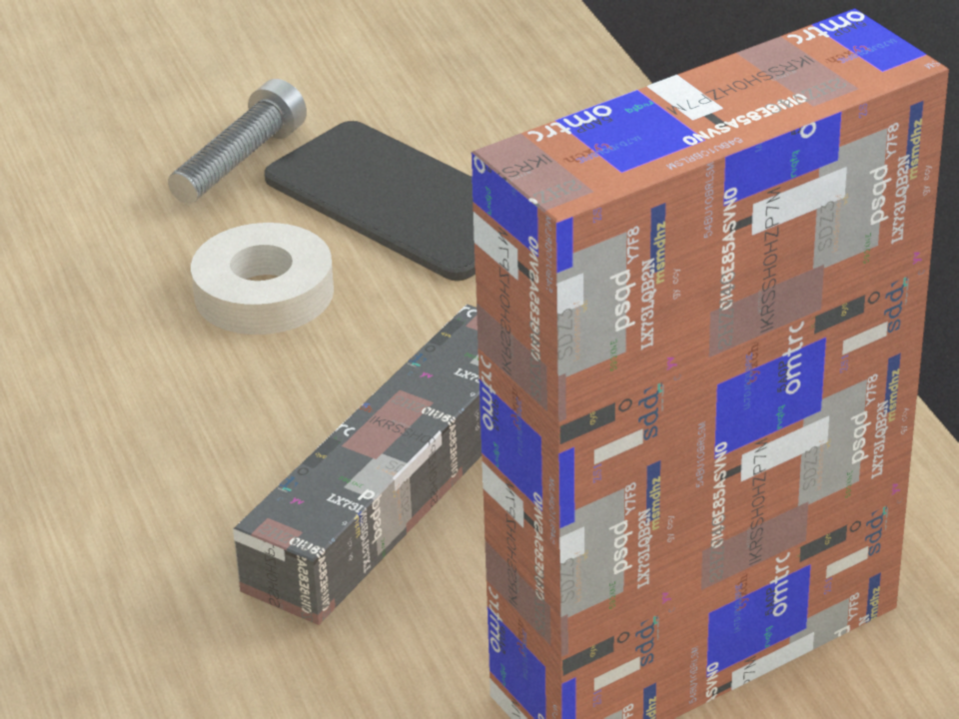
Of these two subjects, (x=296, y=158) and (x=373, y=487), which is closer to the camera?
(x=373, y=487)

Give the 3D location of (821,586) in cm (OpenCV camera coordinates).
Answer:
(14.4, 9.5, 108.4)

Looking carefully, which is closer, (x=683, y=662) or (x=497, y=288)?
(x=497, y=288)

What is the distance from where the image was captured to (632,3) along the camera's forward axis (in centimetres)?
247.5

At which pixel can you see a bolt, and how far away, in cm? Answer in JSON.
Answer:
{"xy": [240, 139], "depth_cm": 139.9}

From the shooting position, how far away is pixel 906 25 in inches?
76.65

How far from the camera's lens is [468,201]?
1.371 metres

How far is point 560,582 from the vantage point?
3.238ft

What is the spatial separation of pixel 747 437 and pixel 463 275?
1.137 ft

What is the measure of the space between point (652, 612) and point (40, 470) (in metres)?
0.337

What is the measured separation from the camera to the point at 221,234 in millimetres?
1334

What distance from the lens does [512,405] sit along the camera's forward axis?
967mm

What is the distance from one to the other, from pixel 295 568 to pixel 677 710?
176mm

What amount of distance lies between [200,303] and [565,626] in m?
0.373

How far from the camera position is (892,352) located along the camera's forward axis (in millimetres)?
1028

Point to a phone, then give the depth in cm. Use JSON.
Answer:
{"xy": [385, 195], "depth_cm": 137.7}

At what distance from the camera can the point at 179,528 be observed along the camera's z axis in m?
1.180

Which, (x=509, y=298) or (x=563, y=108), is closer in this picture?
(x=509, y=298)

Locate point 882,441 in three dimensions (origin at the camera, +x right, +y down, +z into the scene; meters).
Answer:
(0.165, 0.034, 1.055)
